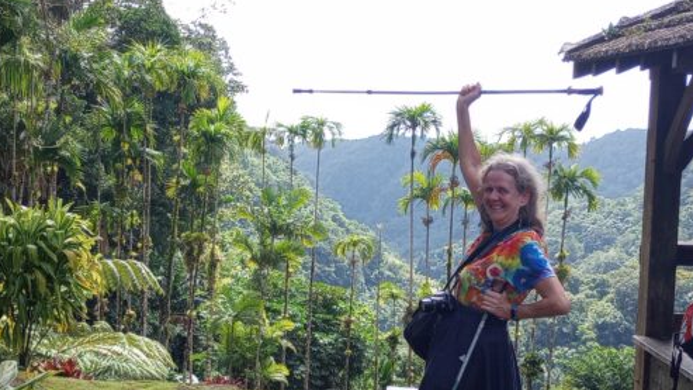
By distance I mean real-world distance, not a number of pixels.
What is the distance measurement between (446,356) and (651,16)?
367cm

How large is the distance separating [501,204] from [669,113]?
364cm

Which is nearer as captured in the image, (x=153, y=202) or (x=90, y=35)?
(x=90, y=35)

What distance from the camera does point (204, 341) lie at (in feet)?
84.0

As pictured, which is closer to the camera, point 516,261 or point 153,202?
point 516,261

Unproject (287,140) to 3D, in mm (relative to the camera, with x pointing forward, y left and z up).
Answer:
(23367, 1384, 1270)

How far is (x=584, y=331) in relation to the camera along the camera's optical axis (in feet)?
128

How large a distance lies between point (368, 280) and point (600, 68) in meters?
52.0

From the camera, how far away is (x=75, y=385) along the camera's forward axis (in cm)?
736

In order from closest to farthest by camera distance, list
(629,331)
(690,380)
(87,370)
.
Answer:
1. (690,380)
2. (87,370)
3. (629,331)

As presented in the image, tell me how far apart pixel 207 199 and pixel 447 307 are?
2018 cm

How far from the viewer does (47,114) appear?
18.7m

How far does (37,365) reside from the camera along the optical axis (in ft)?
28.4

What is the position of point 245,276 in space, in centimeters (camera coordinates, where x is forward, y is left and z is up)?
(2899, 294, -236)

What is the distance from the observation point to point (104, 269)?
10.1 m

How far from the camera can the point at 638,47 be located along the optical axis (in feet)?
19.4

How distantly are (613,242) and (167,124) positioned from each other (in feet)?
115

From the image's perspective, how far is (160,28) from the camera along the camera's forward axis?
82.9ft

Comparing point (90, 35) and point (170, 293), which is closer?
point (90, 35)

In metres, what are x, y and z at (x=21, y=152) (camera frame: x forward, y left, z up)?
(19.36, 6.39, 0.83)

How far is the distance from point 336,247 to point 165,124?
5.29 metres

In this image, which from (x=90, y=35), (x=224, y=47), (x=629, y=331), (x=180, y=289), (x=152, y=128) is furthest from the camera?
(x=629, y=331)

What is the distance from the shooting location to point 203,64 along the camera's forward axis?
69.1 feet
